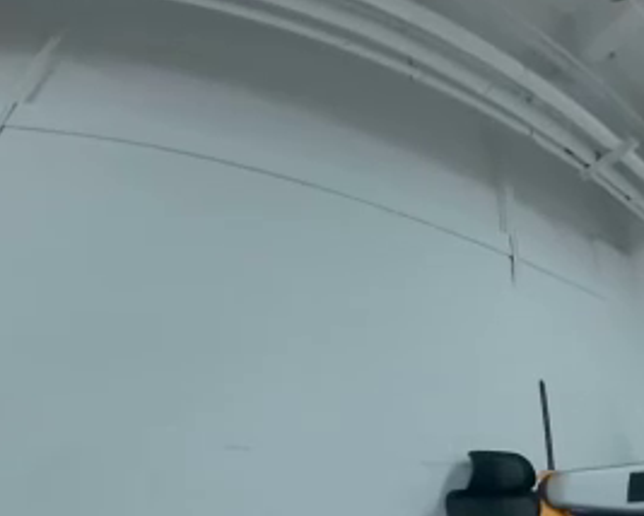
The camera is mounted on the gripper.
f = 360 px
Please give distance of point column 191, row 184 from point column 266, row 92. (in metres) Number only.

0.695

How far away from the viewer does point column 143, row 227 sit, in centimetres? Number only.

131.9

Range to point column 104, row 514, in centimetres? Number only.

84.3

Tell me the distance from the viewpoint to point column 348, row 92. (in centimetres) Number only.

204.6

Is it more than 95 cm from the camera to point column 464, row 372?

yes

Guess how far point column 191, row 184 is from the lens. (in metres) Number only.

1.463

